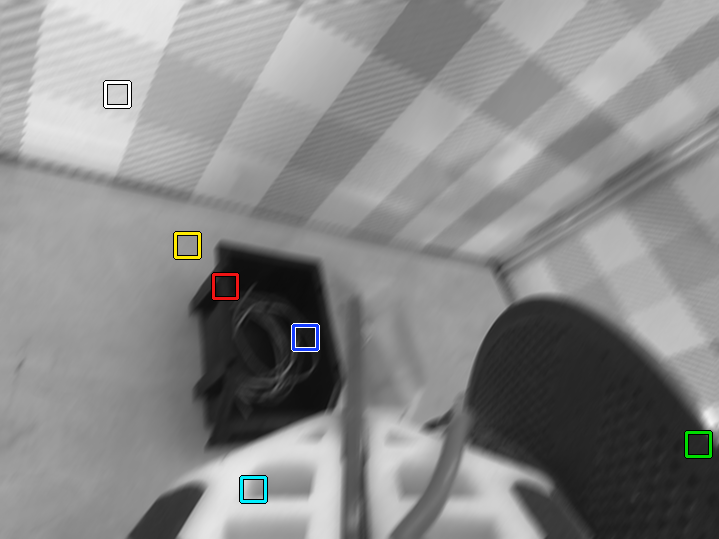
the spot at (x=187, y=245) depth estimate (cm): 49.7
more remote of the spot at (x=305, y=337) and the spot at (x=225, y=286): spot at (x=305, y=337)
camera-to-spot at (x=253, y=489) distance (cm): 6.8
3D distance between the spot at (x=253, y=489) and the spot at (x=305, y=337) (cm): 41.3
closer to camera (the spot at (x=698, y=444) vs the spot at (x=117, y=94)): spot at (x=698, y=444)
